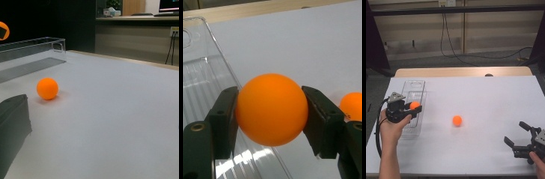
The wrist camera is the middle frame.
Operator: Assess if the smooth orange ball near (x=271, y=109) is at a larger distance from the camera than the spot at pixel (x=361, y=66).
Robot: no
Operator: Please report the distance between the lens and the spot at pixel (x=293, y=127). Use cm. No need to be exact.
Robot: around 7 centimetres
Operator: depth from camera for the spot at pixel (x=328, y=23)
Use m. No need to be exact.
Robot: around 0.42 metres
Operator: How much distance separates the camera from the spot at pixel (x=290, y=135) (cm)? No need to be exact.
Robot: around 7 centimetres
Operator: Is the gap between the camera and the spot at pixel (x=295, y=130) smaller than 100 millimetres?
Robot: yes
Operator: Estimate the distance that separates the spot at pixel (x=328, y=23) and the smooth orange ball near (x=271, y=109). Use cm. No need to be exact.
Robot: around 41 centimetres
